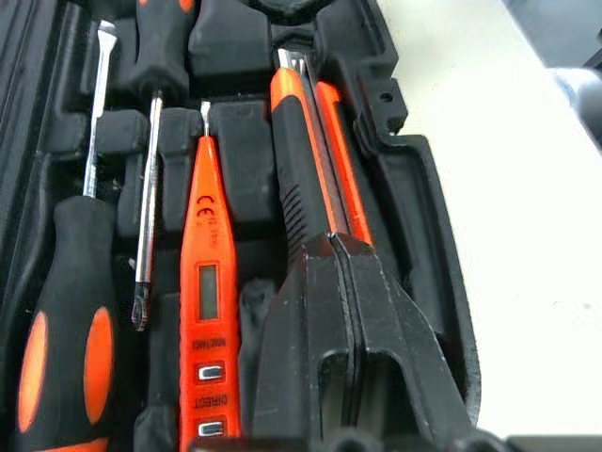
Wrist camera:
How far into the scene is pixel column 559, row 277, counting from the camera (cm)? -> 13.1
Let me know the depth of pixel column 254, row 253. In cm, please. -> 12.3
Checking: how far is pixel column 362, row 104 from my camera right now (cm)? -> 14.0
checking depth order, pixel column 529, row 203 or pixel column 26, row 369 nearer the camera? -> pixel column 26, row 369
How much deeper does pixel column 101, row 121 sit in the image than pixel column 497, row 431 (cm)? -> 2.5
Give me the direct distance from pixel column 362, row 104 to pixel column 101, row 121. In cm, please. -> 9.7
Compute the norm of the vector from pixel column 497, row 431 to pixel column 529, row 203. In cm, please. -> 8.3
